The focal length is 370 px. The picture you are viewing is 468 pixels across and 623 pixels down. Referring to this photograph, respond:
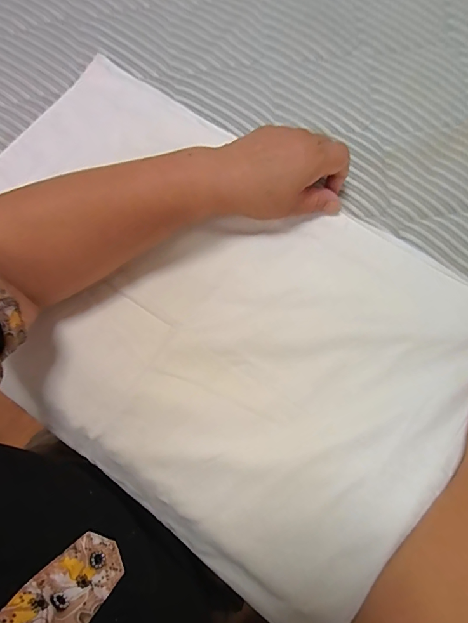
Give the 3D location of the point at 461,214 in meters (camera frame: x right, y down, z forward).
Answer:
(0.239, -0.091, 0.430)

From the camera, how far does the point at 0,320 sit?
27.4cm

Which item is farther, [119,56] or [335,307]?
[119,56]

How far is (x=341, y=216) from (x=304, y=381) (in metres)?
0.179

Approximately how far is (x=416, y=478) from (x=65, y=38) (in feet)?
2.008

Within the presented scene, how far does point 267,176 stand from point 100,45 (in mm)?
293

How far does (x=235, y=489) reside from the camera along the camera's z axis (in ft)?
0.970

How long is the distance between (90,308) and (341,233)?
0.257 metres

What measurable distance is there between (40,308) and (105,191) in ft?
0.363

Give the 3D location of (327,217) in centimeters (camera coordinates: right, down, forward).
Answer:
(9.3, -8.4, 40.6)

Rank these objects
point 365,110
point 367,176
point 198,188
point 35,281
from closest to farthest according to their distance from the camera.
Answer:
point 35,281 < point 198,188 < point 367,176 < point 365,110

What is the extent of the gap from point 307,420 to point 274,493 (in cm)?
7.0

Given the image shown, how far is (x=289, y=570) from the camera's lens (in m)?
0.277

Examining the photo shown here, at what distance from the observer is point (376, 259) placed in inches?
15.34

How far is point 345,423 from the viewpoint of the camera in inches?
12.42

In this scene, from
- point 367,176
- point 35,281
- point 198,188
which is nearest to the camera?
point 35,281

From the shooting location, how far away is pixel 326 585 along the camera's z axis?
10.59 inches

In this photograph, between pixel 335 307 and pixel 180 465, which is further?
pixel 335 307

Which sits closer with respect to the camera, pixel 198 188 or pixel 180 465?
pixel 180 465

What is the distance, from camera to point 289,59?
496 millimetres

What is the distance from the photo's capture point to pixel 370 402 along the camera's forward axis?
325 millimetres

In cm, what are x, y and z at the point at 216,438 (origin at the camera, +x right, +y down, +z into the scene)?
(-1.5, 11.6, 31.1)

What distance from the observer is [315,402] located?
12.81 inches
